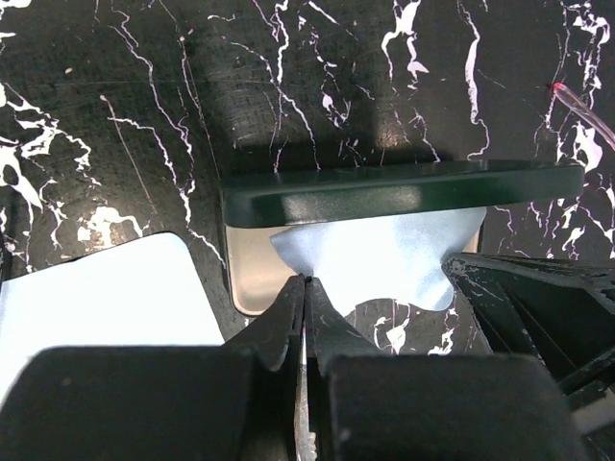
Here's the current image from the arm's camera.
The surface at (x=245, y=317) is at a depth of 9.1 inches.
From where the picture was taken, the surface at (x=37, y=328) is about 7.9 inches away.
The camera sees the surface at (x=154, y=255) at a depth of 8.1 inches.
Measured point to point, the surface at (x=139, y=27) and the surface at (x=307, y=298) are 6.1 inches apart.
